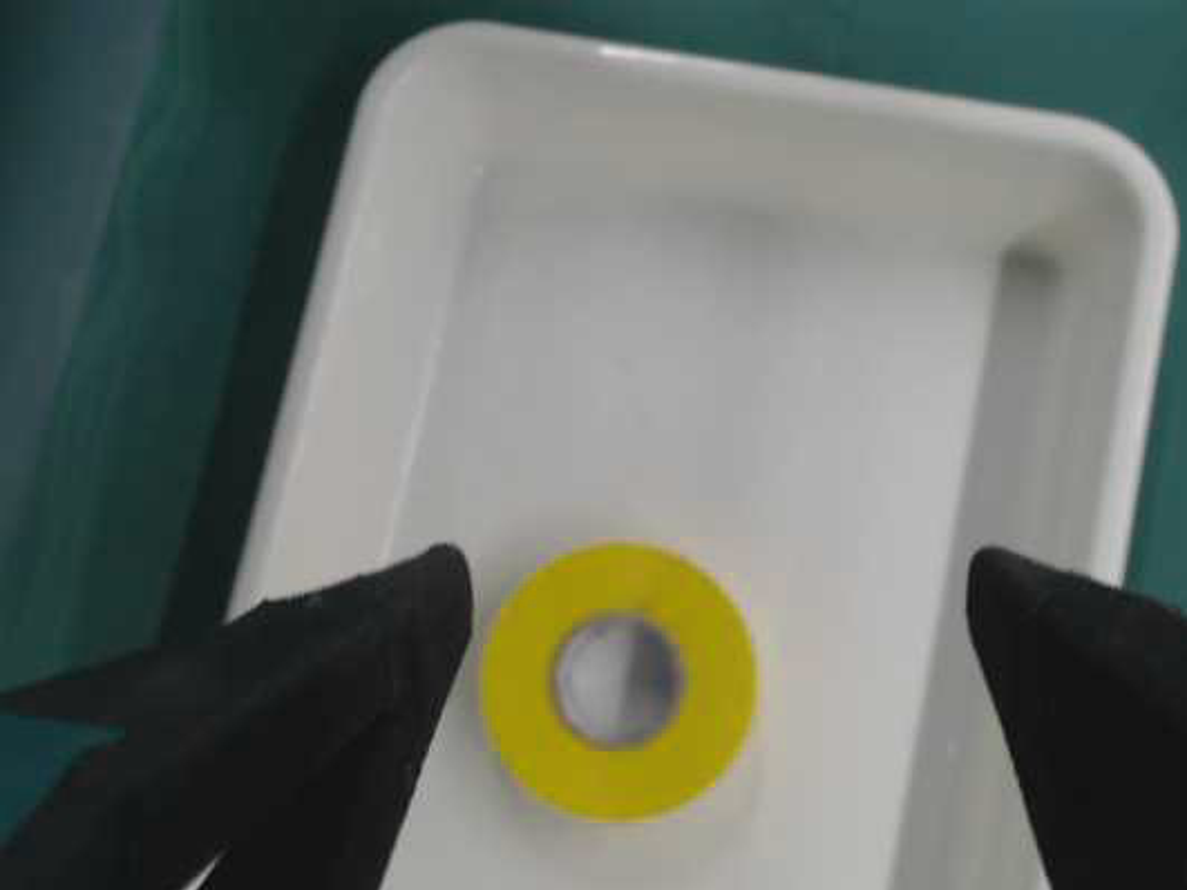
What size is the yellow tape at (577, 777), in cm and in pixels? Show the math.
Physical span ≈ 7.5 cm
Edges: (494, 744), (740, 621)
Span in the image = √((740 - 494)² + (744 - 621)²) = 275 px
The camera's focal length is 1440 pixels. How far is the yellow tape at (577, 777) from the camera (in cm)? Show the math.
Depth = focal length × physical span / span in the image = 1440 × 7.5 / 275 = 39.3 cm
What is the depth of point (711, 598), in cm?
39.4
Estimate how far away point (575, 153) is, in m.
0.435
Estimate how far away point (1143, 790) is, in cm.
11.3
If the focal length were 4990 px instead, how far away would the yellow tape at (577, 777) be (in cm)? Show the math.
Depth = focal length × physical span / span in the image = 4990 × 7.5 / 275 = 136.1 cm
